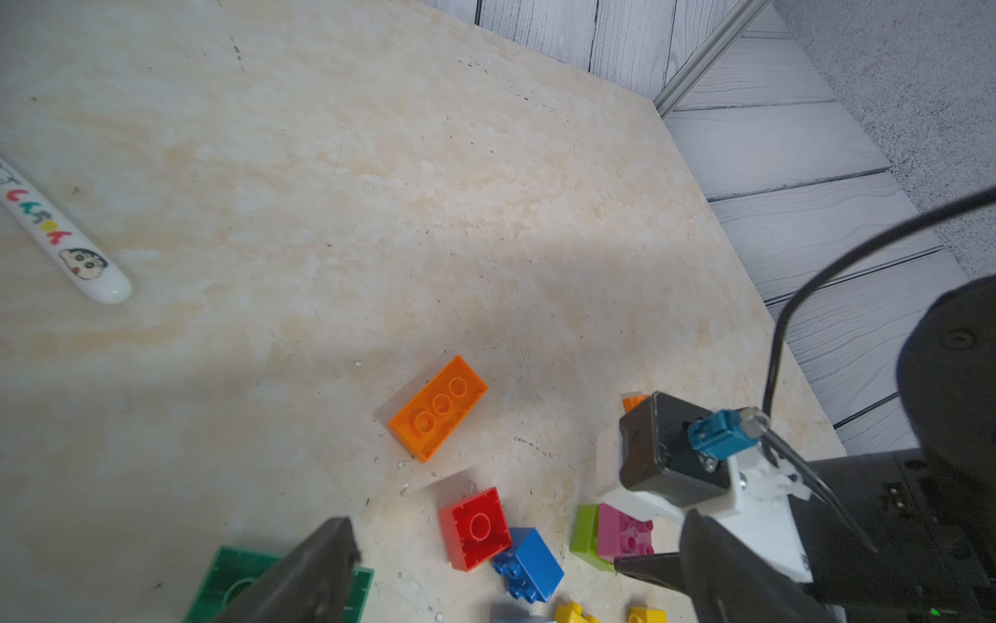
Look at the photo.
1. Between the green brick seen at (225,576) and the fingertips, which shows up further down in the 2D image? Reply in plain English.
In the 2D image, the green brick seen at (225,576) appears further down.
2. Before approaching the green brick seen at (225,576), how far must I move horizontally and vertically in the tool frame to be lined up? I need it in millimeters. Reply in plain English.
The in-plane displacement from the gripper axis to the green brick seen at (225,576) amounts to 118 mm left and 61 mm down.
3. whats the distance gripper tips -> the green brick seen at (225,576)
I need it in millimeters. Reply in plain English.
Measured at the fingertips, my distance to the green brick seen at (225,576) is 135 mm.
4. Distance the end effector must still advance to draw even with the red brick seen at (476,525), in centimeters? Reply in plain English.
The along-axis distance from the fingertips to the red brick seen at (476,525) works out to 6.8 cm.
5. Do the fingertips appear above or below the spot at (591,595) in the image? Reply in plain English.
In the image, the fingertips are above the spot at (591,595).
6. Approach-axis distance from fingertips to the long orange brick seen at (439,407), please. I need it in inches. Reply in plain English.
Projected onto the approach axis, the distance from the fingertips to the long orange brick seen at (439,407) comes to 4.6 in.
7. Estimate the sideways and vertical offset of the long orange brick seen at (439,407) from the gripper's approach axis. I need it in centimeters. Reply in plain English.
To center the long orange brick seen at (439,407) on the tool axis, the gripper moves 4.5 cm left and 5.4 cm down.
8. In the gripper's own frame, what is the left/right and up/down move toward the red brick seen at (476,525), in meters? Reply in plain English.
In the tool frame, pointing the fingers straight at the red brick seen at (476,525) calls for a shift of 0.019 m left and 0.095 m down.
